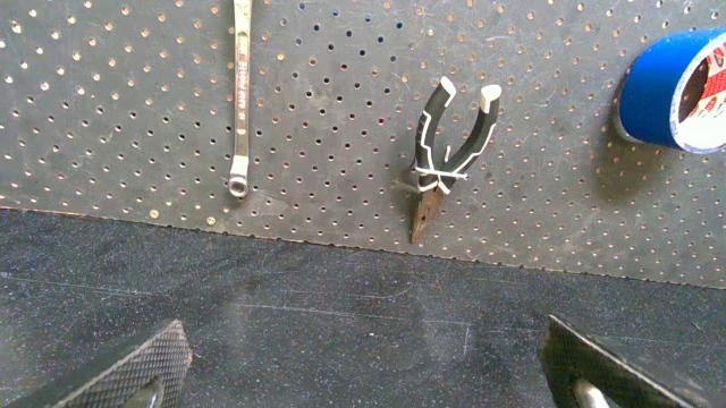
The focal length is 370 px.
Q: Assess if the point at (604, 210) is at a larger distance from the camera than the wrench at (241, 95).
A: Yes.
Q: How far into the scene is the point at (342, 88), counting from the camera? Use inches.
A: That's 12.2 inches.
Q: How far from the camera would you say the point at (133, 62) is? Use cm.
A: Somewhere near 29.0 centimeters.
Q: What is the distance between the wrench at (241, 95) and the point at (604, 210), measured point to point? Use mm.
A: About 369 millimeters, straight-line.
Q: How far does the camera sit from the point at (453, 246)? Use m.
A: Close to 0.384 meters.
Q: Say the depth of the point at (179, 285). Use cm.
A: 29.3 centimeters or so.
